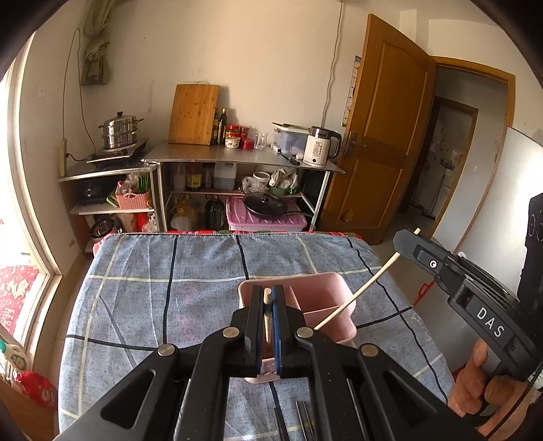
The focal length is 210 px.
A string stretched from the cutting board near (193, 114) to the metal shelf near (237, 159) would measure 21.1 inches.
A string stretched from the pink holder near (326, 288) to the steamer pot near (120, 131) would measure 52.2 inches.
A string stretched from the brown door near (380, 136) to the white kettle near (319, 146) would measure 22.2 inches.
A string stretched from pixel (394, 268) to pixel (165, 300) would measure 77.2 inches.
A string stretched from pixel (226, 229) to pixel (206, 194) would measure 12.2 inches.
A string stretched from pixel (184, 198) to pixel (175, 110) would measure 26.0 inches.
